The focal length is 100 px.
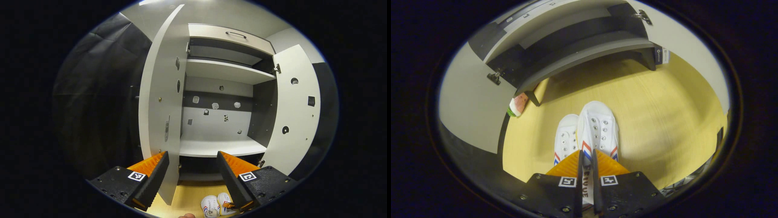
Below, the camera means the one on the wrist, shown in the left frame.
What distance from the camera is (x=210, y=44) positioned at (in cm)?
42.6

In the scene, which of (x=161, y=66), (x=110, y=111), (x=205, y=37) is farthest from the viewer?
(x=110, y=111)

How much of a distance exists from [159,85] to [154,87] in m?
0.016

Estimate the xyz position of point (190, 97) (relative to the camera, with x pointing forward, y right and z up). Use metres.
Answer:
(0.660, -0.019, 0.093)

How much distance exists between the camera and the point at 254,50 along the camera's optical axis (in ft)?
1.228

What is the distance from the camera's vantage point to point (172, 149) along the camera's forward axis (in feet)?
0.757

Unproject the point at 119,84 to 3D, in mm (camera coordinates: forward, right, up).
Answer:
(536, -542, 210)

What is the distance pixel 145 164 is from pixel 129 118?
2.479ft

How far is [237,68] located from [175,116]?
0.391m

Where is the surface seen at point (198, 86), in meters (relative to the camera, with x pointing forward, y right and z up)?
(0.652, 0.034, 0.186)

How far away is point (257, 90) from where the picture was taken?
1.836 ft

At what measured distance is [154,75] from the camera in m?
0.107

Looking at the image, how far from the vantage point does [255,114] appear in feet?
1.859

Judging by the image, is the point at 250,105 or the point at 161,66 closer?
the point at 161,66

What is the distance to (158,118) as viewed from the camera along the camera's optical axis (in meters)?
0.138

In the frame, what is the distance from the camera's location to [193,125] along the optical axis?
0.675 m

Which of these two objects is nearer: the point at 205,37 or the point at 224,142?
the point at 205,37

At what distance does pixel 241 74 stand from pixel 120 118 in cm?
89.9

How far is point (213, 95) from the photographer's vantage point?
651 mm

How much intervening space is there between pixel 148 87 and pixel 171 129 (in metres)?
0.138

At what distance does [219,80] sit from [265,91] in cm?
33.1

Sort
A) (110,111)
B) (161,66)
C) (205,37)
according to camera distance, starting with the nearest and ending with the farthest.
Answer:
(161,66)
(205,37)
(110,111)
